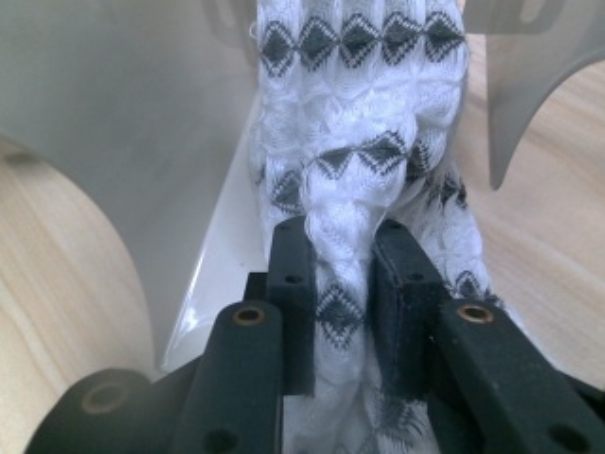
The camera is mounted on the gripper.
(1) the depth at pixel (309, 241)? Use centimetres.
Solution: 9.0 centimetres
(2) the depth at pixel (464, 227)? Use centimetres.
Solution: 10.7 centimetres
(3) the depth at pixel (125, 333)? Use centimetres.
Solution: 14.0 centimetres
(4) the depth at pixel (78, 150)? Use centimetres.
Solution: 9.0 centimetres
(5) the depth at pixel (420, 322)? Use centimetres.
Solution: 7.5 centimetres
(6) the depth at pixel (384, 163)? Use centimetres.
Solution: 8.6 centimetres
